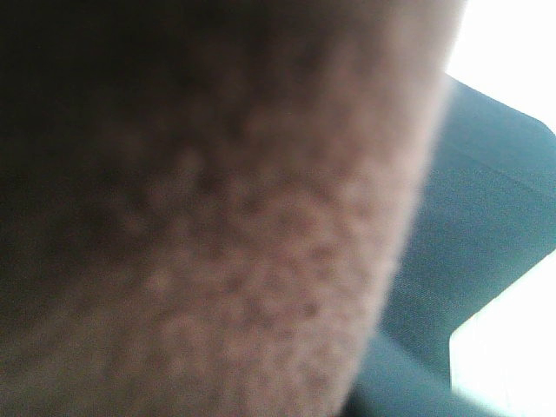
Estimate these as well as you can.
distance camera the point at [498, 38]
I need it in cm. 86.1 cm
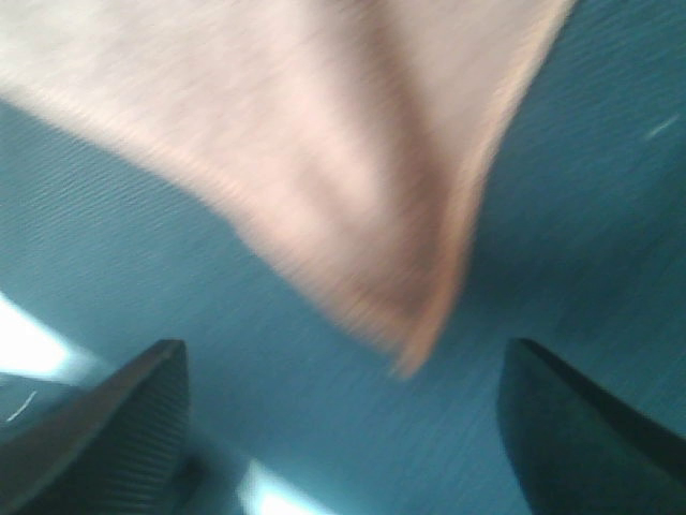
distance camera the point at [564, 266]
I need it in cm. 12.9 cm
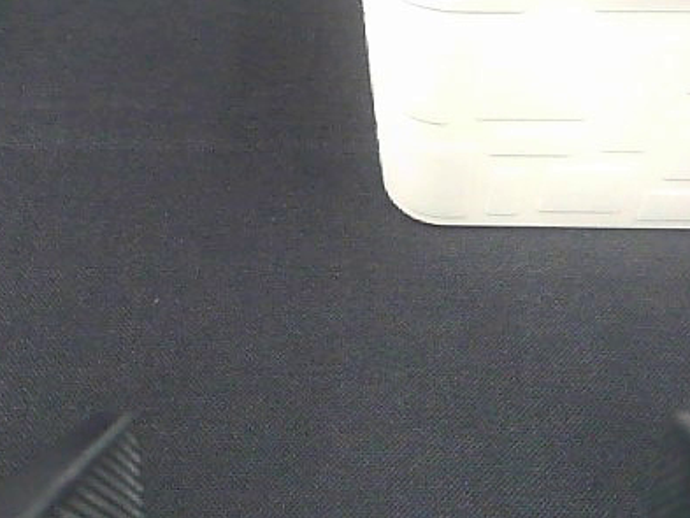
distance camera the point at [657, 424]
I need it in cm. 34.8 cm
